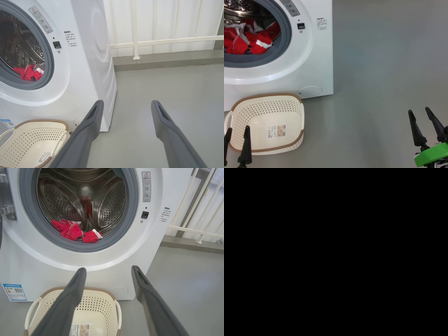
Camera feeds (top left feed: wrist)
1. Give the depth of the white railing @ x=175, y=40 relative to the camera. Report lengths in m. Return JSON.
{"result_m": 0.987}
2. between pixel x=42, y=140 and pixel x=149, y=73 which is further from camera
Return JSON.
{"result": "pixel x=149, y=73"}
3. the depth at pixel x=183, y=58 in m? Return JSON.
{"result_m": 0.980}
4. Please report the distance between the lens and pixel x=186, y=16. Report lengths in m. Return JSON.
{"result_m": 0.926}
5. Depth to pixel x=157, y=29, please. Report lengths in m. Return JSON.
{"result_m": 1.007}
